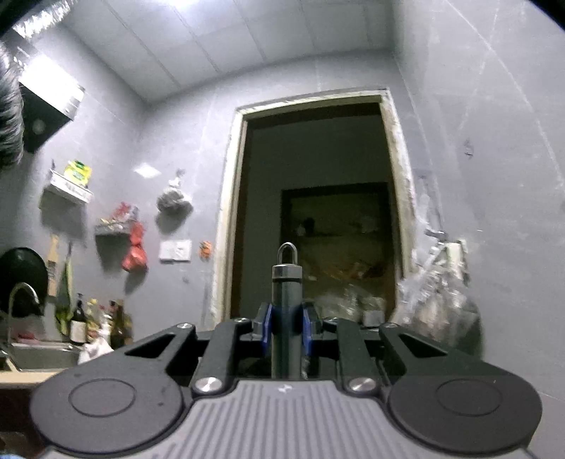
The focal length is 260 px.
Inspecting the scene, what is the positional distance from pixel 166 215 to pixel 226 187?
333mm

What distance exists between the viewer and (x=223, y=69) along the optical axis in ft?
4.168

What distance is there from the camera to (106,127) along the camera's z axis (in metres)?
1.162

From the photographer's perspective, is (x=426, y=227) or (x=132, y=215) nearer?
(x=426, y=227)

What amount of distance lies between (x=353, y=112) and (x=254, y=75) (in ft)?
1.991

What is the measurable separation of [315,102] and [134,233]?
1.086 meters

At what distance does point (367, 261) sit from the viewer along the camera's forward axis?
2.092 m

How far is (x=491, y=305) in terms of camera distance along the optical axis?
17.33 inches

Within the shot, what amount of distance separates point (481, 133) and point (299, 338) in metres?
0.602

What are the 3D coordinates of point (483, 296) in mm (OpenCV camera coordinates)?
(468, 124, 483)

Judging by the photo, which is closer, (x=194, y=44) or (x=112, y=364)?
(x=112, y=364)

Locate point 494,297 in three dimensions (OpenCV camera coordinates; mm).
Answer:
(451, 116, 427)

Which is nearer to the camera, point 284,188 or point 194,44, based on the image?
point 194,44

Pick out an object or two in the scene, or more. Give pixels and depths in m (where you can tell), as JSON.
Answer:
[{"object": "sink", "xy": [31, 353]}, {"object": "peeler", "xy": [287, 300], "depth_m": 0.123}]

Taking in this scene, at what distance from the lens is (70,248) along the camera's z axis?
3.206ft

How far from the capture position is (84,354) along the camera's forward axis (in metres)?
0.756

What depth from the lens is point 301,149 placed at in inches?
83.96

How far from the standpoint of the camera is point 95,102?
3.432ft
